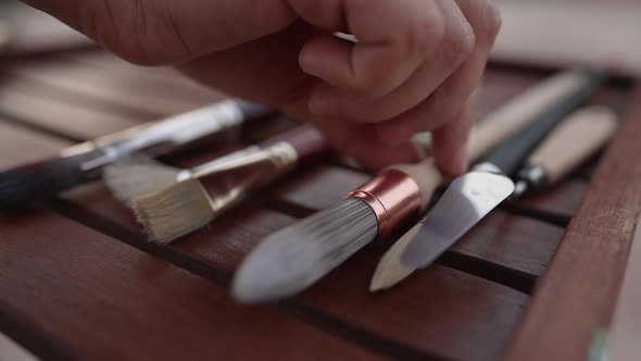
farther from lens, the brush bristle seen at (304, 252) or the black brush handle seen at (541, 127): the black brush handle
d(the black brush handle seen at (541, 127), the brush bristle seen at (304, 252)): 18 cm
camera range to point (271, 19): 27 cm
deeper of point (314, 159) and point (583, 236): point (314, 159)
point (176, 134) distance from viewpoint: 36 cm
true distance point (314, 159) to point (176, 134): 7 cm
